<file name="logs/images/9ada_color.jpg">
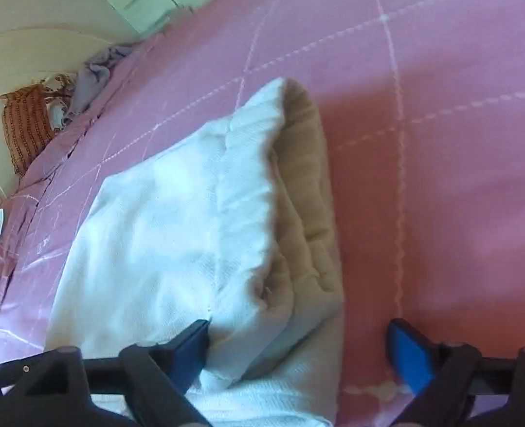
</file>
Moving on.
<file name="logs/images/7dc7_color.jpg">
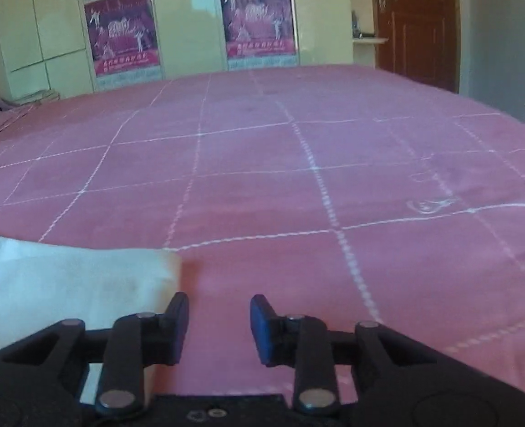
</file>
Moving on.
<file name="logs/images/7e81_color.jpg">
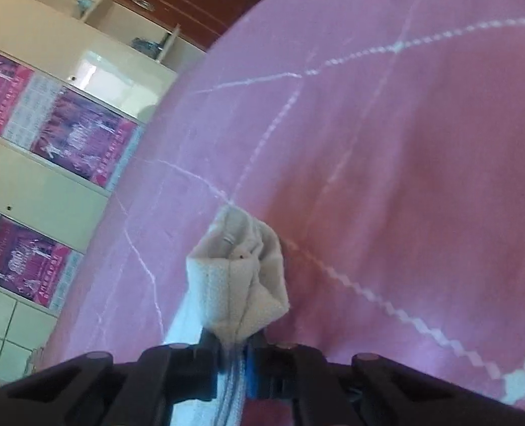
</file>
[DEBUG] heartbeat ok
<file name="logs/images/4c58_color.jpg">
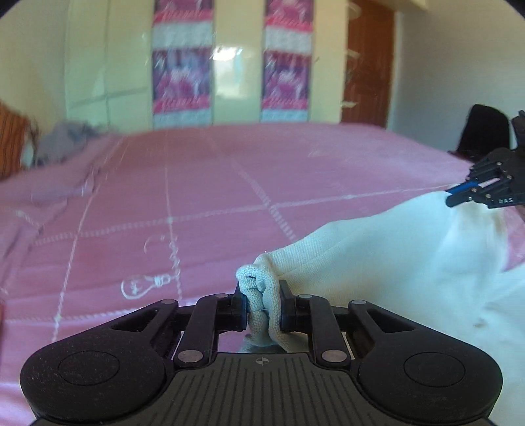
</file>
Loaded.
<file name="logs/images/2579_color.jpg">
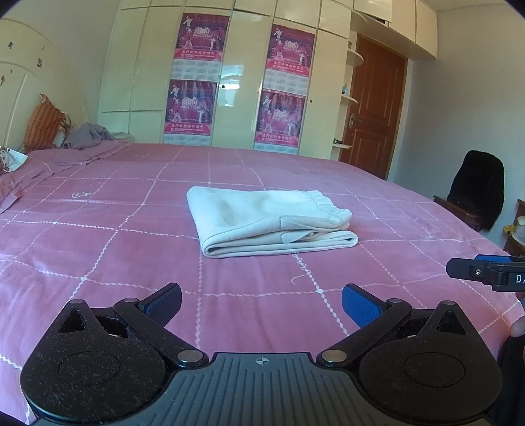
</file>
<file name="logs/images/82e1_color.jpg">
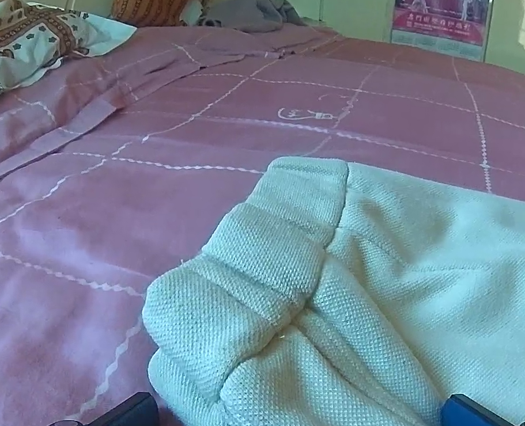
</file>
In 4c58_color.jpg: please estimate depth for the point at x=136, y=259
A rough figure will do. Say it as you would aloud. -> twenty-four centimetres
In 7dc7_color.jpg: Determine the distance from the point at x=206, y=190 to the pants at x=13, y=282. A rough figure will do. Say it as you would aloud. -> twenty-two centimetres
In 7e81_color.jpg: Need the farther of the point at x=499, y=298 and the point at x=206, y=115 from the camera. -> the point at x=206, y=115
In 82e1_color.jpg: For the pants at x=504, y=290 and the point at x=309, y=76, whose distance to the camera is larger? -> the point at x=309, y=76
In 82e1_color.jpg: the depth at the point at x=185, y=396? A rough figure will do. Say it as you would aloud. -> twelve centimetres
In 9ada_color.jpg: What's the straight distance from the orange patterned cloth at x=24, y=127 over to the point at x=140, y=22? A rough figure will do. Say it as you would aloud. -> one hundred three centimetres
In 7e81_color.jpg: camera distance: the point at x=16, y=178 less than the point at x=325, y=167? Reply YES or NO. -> NO
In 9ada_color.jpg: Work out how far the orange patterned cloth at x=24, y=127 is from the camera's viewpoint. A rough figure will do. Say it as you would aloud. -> one hundred one centimetres
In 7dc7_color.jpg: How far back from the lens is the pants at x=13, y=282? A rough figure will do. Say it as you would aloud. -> twenty-three centimetres
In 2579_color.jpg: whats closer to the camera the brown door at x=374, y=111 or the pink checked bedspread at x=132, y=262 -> the pink checked bedspread
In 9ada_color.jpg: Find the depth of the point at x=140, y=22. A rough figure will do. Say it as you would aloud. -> one hundred seventy-one centimetres
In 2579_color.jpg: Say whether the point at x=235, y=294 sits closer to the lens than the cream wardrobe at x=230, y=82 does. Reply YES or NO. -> YES
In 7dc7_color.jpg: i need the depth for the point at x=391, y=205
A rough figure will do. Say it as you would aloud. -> thirty-two centimetres
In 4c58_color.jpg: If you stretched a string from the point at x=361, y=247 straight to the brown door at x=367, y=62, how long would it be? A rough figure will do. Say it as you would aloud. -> two hundred ninety-one centimetres
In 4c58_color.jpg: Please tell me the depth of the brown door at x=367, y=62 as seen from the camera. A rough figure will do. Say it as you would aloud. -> two hundred twelve centimetres
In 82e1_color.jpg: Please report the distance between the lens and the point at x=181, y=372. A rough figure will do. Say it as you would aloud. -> twelve centimetres
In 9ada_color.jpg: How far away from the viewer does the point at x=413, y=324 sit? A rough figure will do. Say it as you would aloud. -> thirteen centimetres
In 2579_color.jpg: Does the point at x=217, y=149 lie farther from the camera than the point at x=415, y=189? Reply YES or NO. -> NO
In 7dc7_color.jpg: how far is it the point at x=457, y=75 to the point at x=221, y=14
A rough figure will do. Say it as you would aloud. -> two hundred one centimetres
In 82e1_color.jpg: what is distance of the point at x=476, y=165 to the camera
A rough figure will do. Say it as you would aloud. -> thirty-six centimetres
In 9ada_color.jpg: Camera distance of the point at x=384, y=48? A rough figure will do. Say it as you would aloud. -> twenty-six centimetres
